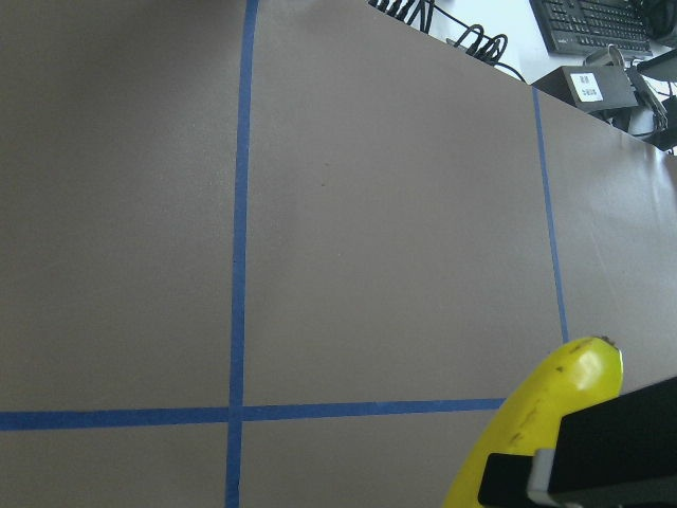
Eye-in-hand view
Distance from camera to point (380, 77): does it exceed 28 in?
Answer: no
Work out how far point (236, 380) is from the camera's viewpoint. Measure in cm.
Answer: 34.4 cm
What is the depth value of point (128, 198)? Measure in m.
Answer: 0.332 m
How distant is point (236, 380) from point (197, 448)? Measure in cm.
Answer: 5.0 cm
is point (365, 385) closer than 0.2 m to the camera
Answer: no
